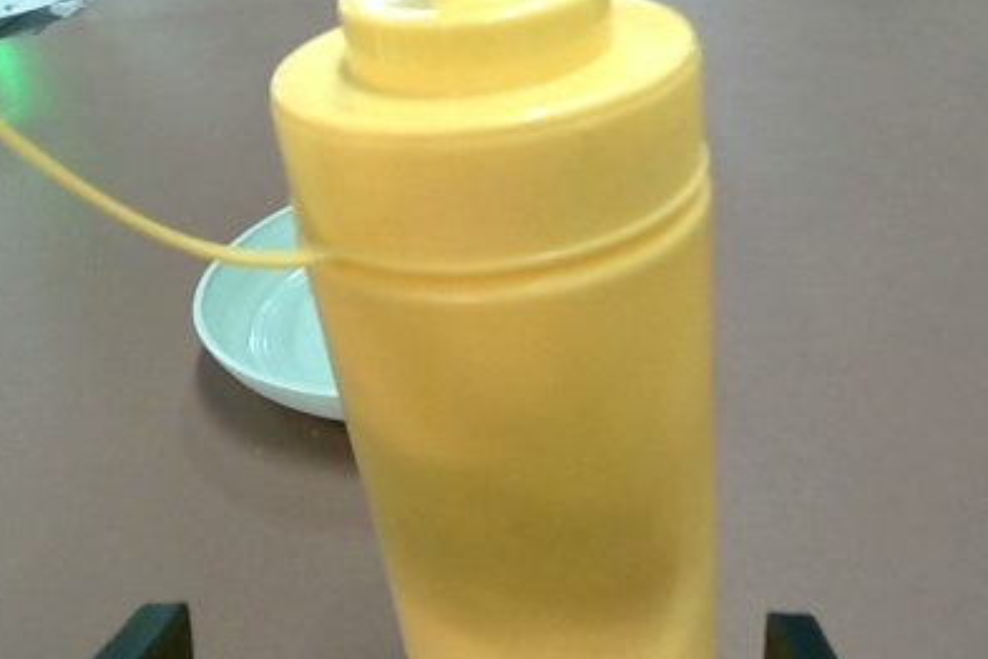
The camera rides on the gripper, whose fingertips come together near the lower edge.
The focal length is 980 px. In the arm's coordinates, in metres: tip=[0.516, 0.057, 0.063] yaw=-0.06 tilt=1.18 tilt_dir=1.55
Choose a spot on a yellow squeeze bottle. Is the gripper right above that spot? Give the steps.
Yellow squeeze bottle: pixel (509, 406)
Going straight down, the gripper lands at: (487, 635)
Error right in the image ≈ 0.010 m
Error up in the image ≈ -0.004 m
Image right, in the arm's axes = (cos(yaw), sin(yaw)) = (cos(-0.06), sin(-0.06)) = (0.998, -0.060)
Image up, in the arm's axes = (-sin(yaw), cos(yaw)) = (0.060, 0.998)
Move = error right × image right + error up × image up = 0.010 × (0.998, -0.060) + (-0.004) × (0.060, 0.998) = (0.010, -0.005) m
Goal = tip + move = (0.516, 0.057) + (0.010, -0.005) = (0.526, 0.052) m
Distance to move = √(0.010² + (-0.005)²) = 0.011 m
Lined up (within 0.02 m)? 0.011 < 0.02, so yes
